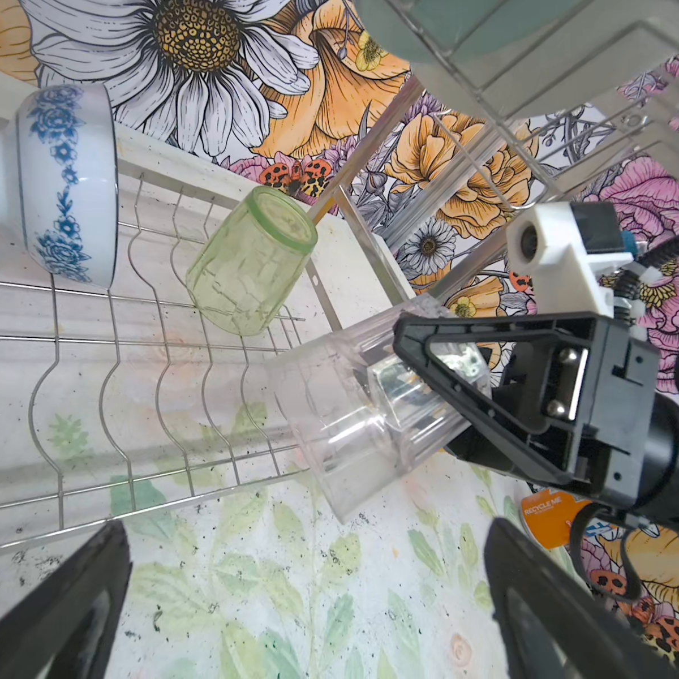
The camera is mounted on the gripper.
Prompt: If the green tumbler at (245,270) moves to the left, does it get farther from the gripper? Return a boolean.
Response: true

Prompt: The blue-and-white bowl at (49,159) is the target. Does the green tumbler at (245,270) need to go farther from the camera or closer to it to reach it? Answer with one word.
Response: closer

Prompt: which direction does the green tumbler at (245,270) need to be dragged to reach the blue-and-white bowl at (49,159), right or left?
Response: left

